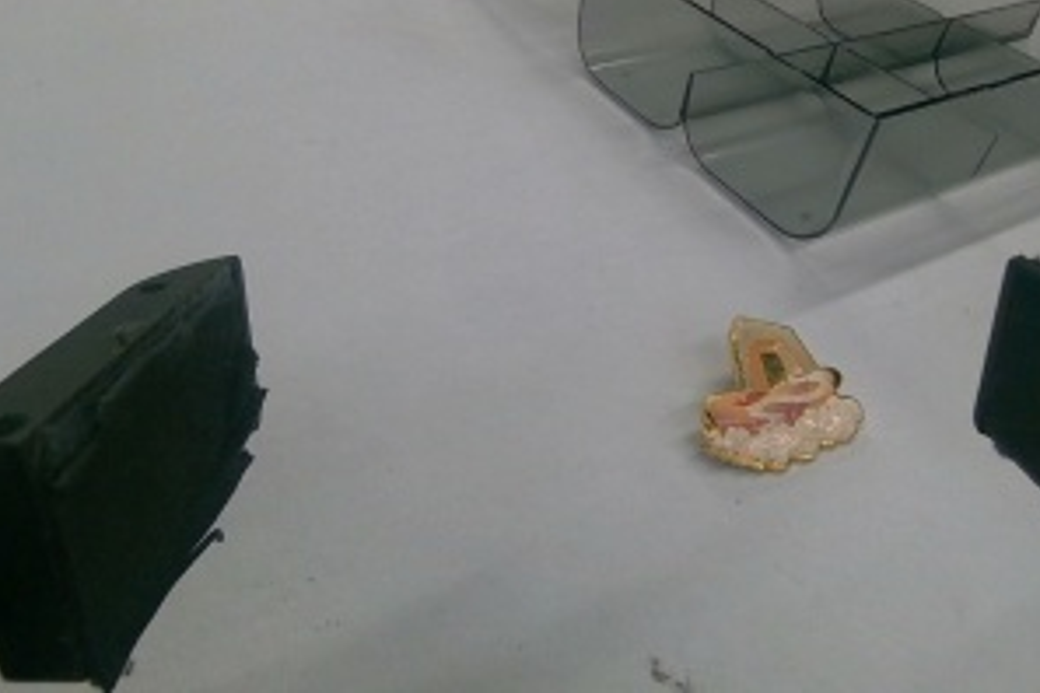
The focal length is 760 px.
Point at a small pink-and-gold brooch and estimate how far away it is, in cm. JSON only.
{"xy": [768, 421], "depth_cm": 15.4}
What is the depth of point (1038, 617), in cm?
13.5
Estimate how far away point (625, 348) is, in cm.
17.5
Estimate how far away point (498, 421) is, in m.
0.157
